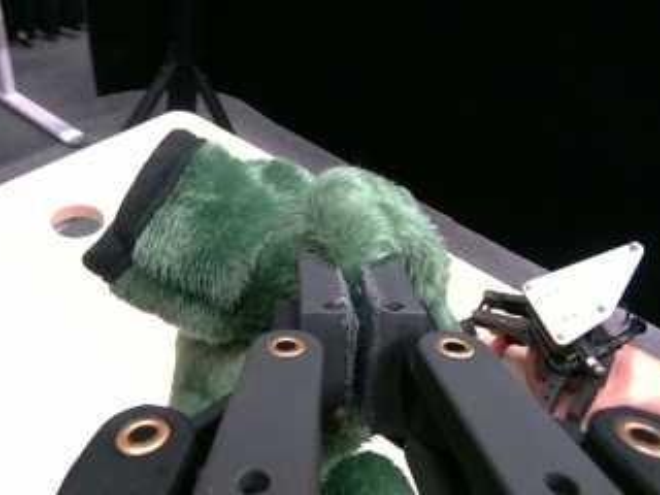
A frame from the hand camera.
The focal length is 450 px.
<question>Out of point [182, 67] and point [388, 289], which is closer in?</question>
<answer>The closer one is point [388, 289].</answer>
<question>Is distance camera to point [333, 287] smaller than 120 millimeters?</question>
<answer>yes</answer>
<question>Which of point [632, 465] or point [95, 331] is the shorter distance from the camera?</question>
<answer>Point [632, 465].</answer>
<question>Distance from camera: which is greater, point [450, 36] or point [298, 384]?</question>
<answer>Point [450, 36], I'd say.</answer>
<question>how far away is point [333, 287] from point [450, 36]
Use millimeters.</question>
<answer>Estimated: 1065 millimeters.</answer>
